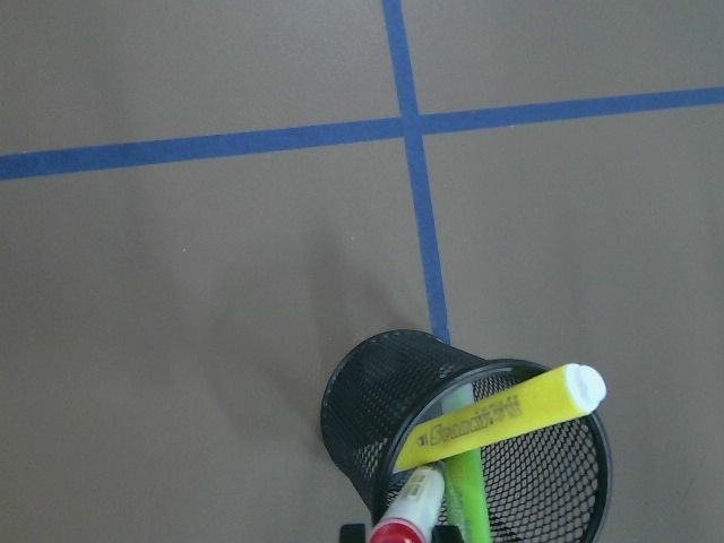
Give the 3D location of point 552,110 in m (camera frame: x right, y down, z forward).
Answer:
(0.105, -0.090, 0.289)

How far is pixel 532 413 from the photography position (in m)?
0.174

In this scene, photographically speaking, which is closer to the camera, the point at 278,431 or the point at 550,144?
the point at 278,431

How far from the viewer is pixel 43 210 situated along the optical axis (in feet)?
0.724

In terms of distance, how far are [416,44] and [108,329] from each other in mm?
200

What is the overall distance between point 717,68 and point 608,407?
0.717 ft

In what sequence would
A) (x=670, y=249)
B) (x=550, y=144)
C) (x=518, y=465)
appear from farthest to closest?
(x=670, y=249) → (x=550, y=144) → (x=518, y=465)

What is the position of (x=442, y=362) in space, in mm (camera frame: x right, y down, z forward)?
(32, 35, 208)

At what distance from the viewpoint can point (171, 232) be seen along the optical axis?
0.235 m

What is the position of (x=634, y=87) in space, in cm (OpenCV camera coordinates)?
(15.8, -10.8, 30.3)

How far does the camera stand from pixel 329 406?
0.253 metres

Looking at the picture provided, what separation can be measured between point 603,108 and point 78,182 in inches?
10.80

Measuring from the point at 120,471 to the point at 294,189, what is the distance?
0.492 feet

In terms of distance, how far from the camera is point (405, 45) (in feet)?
0.862

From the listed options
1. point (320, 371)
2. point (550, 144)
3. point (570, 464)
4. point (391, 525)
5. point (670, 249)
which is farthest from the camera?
point (670, 249)

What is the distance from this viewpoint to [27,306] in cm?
22.1

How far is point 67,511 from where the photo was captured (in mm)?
228

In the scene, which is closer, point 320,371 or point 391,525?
point 391,525

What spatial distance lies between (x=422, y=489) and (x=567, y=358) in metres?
0.155

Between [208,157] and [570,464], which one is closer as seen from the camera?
[570,464]

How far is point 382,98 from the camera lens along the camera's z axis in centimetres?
26.1

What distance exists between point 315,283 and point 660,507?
0.260 metres

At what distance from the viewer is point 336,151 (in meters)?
0.255
